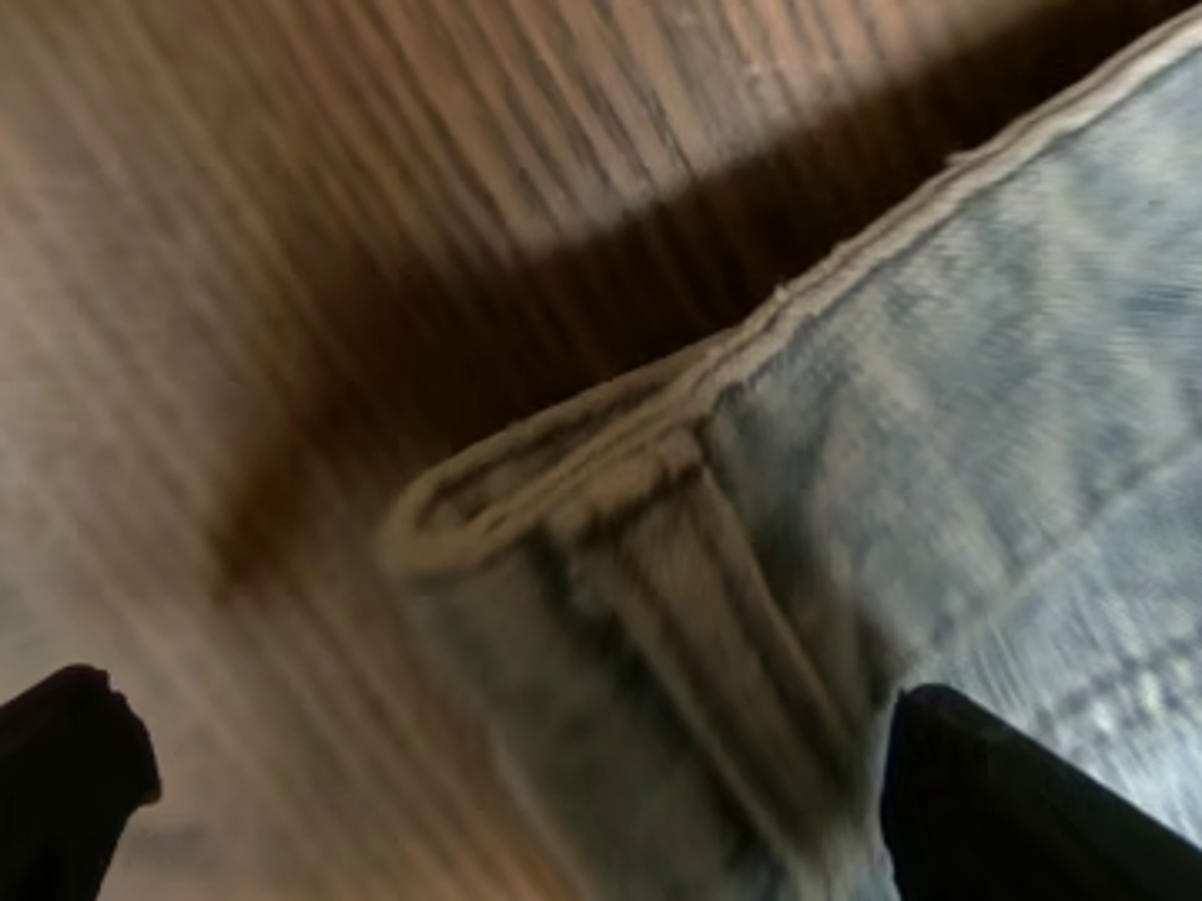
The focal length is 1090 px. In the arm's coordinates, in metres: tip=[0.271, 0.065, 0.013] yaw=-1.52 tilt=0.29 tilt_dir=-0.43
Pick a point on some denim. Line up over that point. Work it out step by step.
Denim: at (1119, 460)
Spot straight below the gripper: (483, 663)
Offset right in the image: about 0.064 m
Offset up in the image: about 0.020 m
Image right, in the arm's axes = (cos(yaw), sin(yaw)) = (cos(-1.52), sin(-1.52)) = (0.051, -0.999)
Image up, in the arm's axes = (-sin(yaw), cos(yaw)) = (0.999, 0.051)
Move = offset right * image right + offset up * image up = 0.064 * (0.051, -0.999) + 0.020 * (0.999, 0.051) = (0.023, -0.063) m
Target = tip + move = (0.271, 0.065) + (0.023, -0.063) = (0.294, 0.002) m
Length of the move = sqrt(0.023^2 + (-0.063)^2) = 0.067 m
Lined up to begin with (within 0.02 m)? 0.067 >= 0.02, so no
